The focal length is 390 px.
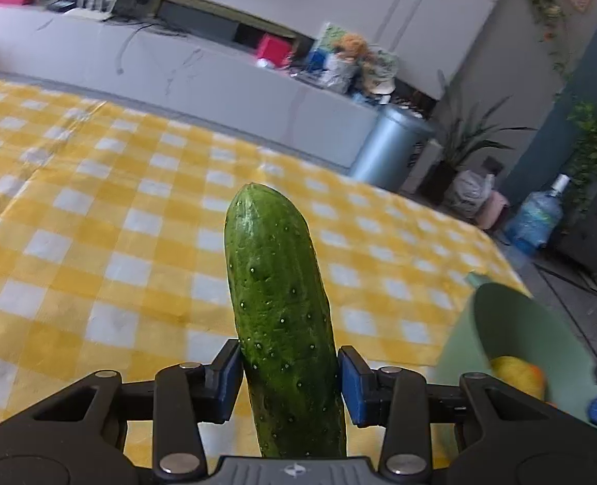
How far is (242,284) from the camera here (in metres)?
0.126

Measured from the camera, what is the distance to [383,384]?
10.2cm

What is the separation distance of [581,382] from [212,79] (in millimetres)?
1582

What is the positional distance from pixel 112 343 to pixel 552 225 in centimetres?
257.2

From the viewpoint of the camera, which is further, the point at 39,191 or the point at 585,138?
the point at 585,138

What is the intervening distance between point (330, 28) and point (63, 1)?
1287 mm

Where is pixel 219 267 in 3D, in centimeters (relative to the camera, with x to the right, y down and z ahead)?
(-6.0, 1.9, 29.3)

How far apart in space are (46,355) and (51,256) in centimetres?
8.0

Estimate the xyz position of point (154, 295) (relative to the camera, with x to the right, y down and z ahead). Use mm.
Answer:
(-96, 34, 243)

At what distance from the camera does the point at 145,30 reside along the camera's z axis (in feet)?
4.305

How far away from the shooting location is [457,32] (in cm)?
169.3

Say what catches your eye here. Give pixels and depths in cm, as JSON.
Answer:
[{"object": "green cucumber", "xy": [280, 297], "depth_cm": 12.2}, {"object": "white cabinet", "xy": [189, 70], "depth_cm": 144.1}, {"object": "grey bin", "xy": [391, 142], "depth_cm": 153.5}, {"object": "yellow checked tablecloth", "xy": [34, 251], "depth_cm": 21.9}]

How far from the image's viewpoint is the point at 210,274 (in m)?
0.283

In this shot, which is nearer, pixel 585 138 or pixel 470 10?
pixel 470 10

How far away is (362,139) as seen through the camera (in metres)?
1.749

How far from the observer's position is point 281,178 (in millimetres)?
459

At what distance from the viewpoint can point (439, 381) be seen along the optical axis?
0.251m

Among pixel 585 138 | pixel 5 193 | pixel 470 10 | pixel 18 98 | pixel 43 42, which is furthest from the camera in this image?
pixel 585 138
